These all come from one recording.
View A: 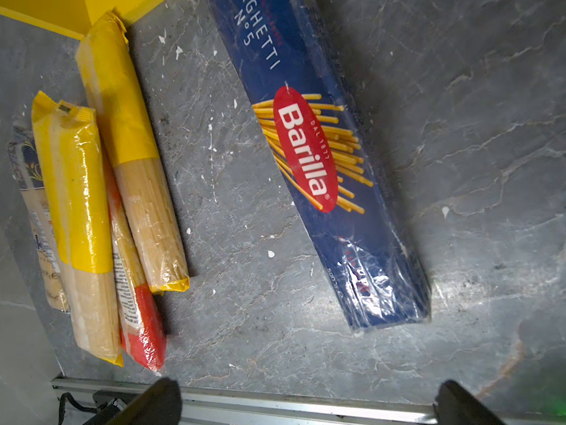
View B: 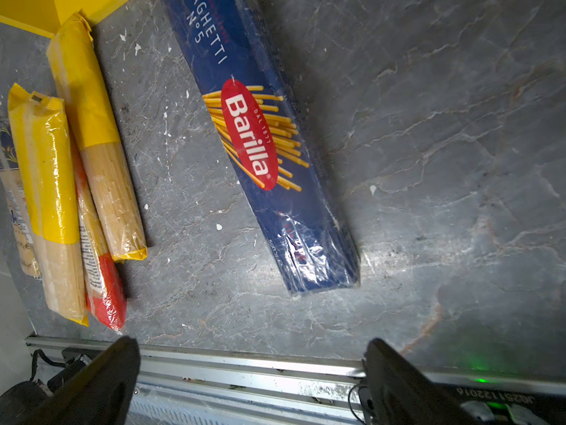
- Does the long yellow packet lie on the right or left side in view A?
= left
